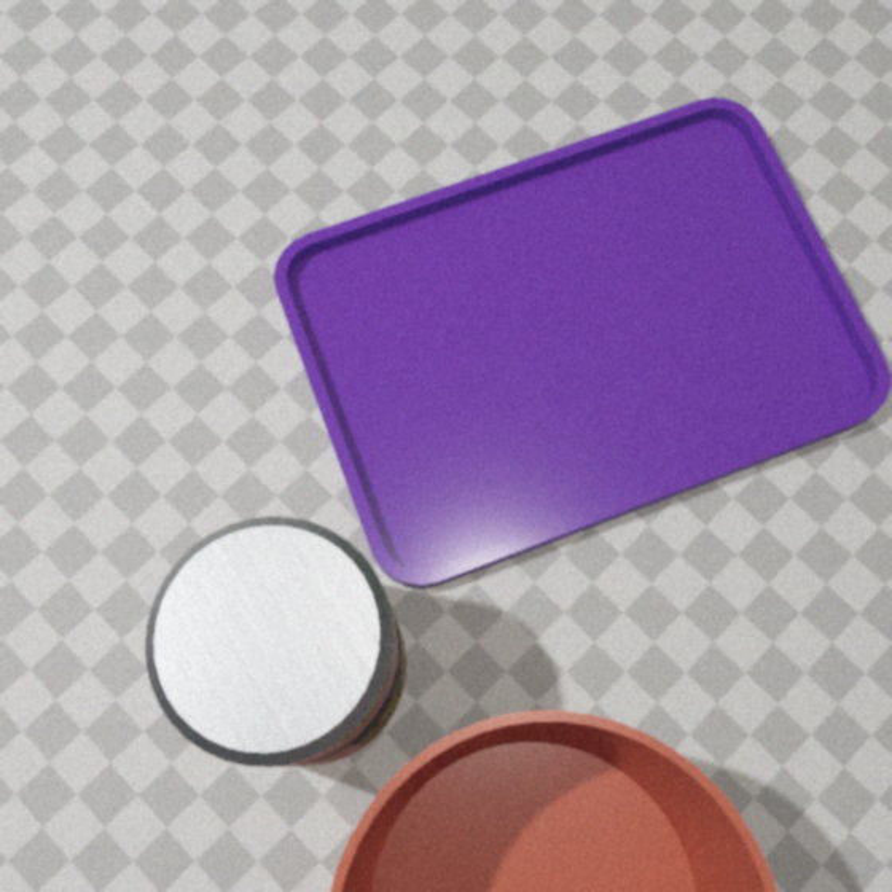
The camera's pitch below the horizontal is 74°.
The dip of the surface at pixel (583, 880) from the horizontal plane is 0°.
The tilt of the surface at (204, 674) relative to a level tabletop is 0°.
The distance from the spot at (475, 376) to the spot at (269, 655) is 177 millimeters.
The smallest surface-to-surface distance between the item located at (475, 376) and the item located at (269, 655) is 9 millimeters.
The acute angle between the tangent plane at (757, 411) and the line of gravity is 90°.
